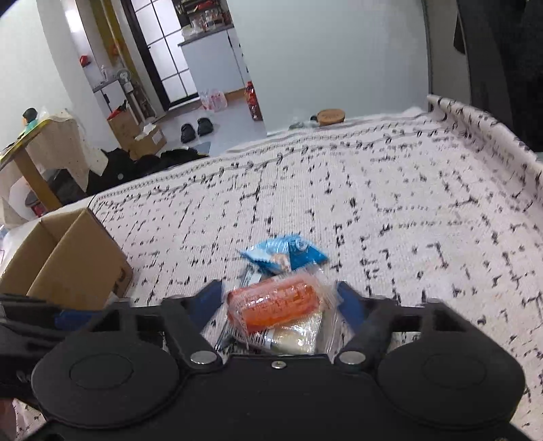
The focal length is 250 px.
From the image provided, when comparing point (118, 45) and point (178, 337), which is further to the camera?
point (118, 45)

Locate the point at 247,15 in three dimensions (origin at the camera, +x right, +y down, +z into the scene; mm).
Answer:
(-146, -982, 894)

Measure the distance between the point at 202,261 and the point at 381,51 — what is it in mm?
1275

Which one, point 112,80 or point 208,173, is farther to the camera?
point 112,80

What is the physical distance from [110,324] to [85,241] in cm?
18.0

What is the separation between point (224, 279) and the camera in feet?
0.719

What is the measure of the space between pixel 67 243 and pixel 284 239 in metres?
0.201

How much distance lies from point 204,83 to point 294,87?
151.4 cm

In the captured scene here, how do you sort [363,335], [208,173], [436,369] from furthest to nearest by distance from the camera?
[208,173] → [363,335] → [436,369]

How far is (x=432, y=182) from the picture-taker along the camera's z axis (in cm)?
21.9

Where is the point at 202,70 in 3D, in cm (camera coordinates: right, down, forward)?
(-75.3, -151.5, 210.2)

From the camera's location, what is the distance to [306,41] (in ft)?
3.217

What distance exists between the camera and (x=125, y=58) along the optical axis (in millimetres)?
2211

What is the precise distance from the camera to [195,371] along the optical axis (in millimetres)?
51

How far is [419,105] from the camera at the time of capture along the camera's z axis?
112.8cm

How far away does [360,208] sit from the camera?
0.732 ft

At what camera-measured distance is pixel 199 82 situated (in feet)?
7.209

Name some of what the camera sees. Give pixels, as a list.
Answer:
- clear crinkled wrapper (275, 303)
